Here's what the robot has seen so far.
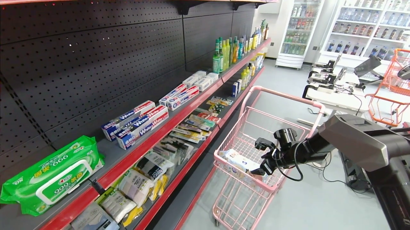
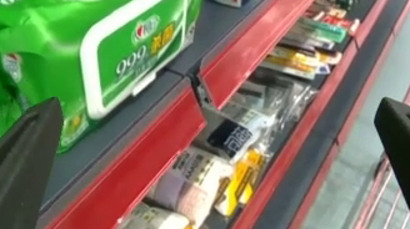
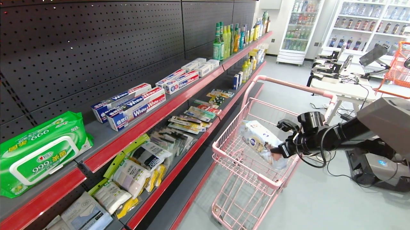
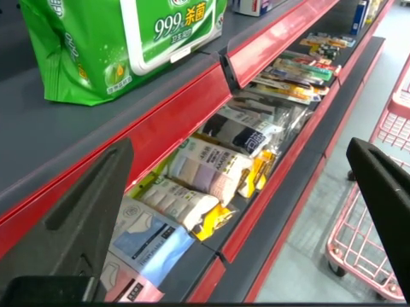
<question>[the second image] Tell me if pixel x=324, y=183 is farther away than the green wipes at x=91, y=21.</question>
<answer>Yes.</answer>
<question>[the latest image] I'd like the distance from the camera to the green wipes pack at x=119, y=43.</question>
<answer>The green wipes pack at x=119, y=43 lies at roughly 0.214 metres from the camera.</answer>
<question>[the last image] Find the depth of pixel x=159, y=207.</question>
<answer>As far as I can tell, pixel x=159, y=207 is 0.633 metres from the camera.</answer>
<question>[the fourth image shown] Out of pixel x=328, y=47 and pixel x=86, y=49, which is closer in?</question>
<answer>Of pixel x=328, y=47 and pixel x=86, y=49, the shallower in depth is pixel x=86, y=49.</answer>
